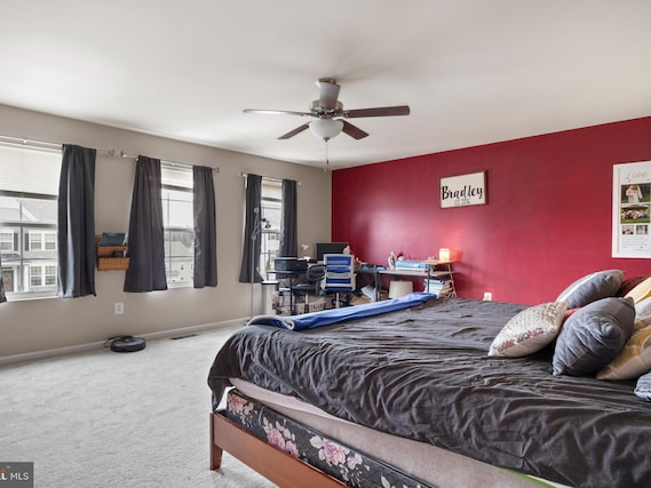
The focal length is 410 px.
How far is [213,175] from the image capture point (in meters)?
5.30

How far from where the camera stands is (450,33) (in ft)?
8.20

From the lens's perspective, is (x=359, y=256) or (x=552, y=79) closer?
(x=552, y=79)

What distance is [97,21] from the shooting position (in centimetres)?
236

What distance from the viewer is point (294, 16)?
2.32 metres

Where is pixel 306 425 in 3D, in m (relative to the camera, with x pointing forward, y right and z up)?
(1.71, -0.08, -0.76)

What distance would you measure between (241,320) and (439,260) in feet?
9.29

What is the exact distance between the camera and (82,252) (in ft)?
13.6

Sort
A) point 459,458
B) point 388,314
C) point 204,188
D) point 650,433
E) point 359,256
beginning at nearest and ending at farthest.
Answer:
point 650,433
point 459,458
point 388,314
point 204,188
point 359,256

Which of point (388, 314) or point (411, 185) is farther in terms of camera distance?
point (411, 185)

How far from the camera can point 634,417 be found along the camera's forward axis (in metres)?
1.05

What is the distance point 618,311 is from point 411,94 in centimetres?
257

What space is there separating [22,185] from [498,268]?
5.30 m

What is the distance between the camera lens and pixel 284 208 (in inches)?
241

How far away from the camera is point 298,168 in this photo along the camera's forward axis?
253 inches

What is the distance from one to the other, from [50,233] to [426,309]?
12.3ft

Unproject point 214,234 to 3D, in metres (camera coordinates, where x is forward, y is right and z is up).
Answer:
(5.19, -1.42, 0.12)

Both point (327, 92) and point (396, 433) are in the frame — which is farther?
point (327, 92)

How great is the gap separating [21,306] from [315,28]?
3.69 metres

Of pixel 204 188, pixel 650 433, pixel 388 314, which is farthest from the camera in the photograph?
pixel 204 188

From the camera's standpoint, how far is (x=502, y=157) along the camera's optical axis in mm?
5048

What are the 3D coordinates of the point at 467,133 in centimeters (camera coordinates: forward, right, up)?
(469, 162, 127)

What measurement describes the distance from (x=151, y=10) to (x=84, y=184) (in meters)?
2.50
